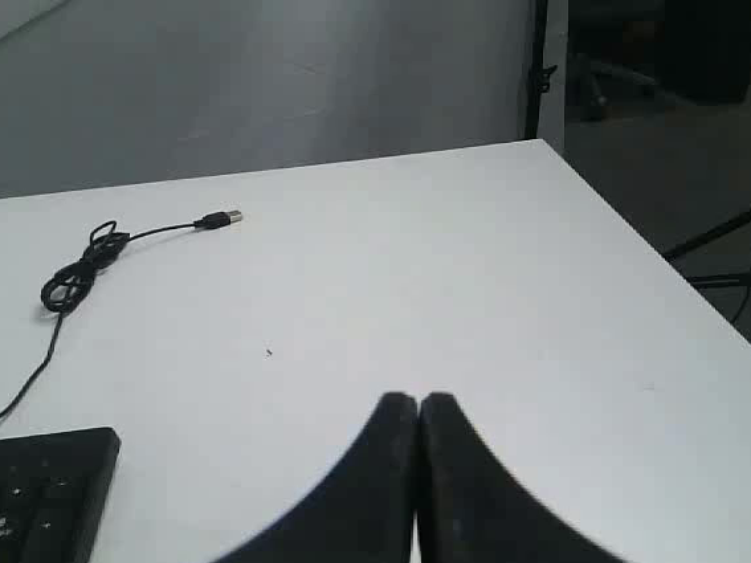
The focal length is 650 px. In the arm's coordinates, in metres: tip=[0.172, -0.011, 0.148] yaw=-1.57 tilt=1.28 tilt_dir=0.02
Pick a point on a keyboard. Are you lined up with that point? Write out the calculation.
Keyboard: pixel (47, 480)
Spot straight below the gripper: below the picture
Offset right in the picture ≈ -0.173 m
Offset up in the picture ≈ 0.115 m
Picture right, in the arm's axes = (cos(yaw), sin(yaw)) = (cos(-1.57), sin(-1.57)) = (0.001, -1.000)
Picture up, in the arm's axes = (-sin(yaw), cos(yaw)) = (1.000, 0.001)
Move = offset right * picture right + offset up * picture up = -0.173 * (0.001, -1.000) + 0.115 * (1.000, 0.001) = (0.115, 0.173) m
Goal = tip + move = (0.172, -0.011) + (0.115, 0.173) = (0.287, 0.162) m
Length of the move = sqrt(0.115^2 + 0.173^2) = 0.208 m
Lined up (within 0.02 m)? 0.208 >= 0.02, so no
